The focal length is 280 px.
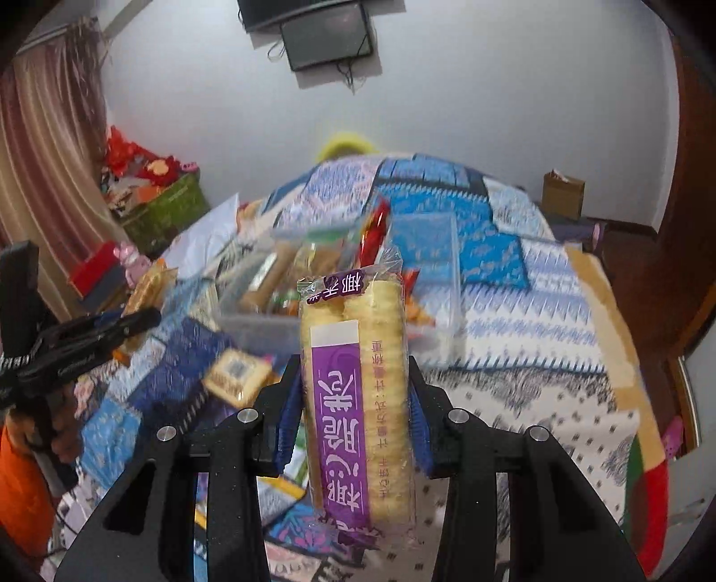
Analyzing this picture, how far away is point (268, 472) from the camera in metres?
0.06

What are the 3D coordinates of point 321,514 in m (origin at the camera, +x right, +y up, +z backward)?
(-0.011, -0.084, -0.083)

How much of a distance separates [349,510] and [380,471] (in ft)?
0.07

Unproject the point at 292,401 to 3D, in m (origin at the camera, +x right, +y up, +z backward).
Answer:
(-0.019, -0.035, -0.087)

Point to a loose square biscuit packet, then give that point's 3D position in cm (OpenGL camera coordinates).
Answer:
(237,376), at (-10.7, -7.6, -24.3)

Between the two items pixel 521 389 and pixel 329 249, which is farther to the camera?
pixel 329 249

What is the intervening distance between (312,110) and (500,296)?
1.30m

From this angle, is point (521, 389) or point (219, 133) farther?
point (219, 133)

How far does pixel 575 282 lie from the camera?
27.6 centimetres

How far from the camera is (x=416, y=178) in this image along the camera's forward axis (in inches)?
19.76

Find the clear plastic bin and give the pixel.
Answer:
(425, 269)

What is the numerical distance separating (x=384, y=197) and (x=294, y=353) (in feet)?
1.10

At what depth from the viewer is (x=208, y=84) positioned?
3.399 ft

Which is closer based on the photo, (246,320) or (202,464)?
(202,464)

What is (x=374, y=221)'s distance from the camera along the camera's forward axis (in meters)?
0.24

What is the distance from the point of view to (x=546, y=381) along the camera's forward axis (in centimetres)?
19.3

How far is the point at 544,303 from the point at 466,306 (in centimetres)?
9.7

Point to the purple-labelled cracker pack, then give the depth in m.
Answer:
(358, 394), 0.089 m

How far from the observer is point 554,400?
175mm

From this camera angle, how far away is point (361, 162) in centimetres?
57.6
